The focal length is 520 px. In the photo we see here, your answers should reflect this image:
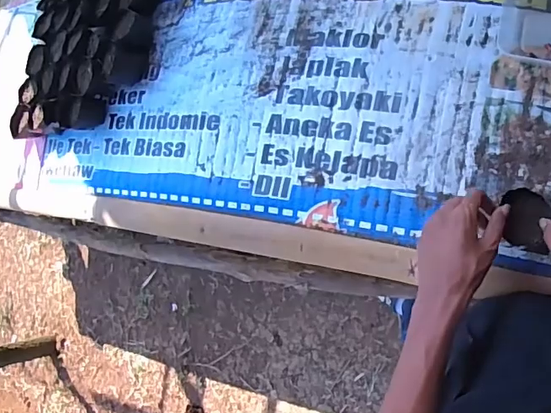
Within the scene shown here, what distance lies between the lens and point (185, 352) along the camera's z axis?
5.477 ft

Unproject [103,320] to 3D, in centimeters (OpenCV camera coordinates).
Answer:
(-65.9, 37.5, 183.6)

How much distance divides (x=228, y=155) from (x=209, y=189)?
0.06m

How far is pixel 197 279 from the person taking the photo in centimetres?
166.7

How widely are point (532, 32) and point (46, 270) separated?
77.37 inches

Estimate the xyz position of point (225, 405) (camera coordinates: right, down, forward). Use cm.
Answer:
(-18.2, 61.8, 158.3)

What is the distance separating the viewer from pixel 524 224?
52.4cm

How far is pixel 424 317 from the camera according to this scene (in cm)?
46.9

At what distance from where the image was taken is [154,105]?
858mm

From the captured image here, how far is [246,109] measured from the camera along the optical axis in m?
0.77

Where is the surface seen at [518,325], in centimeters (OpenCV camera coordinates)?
(24.2, 11.7, 46.9)

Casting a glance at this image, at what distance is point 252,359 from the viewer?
1.55 meters

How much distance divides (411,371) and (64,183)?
77.1 cm

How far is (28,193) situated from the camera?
1.00 meters

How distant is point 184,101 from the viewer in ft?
2.71
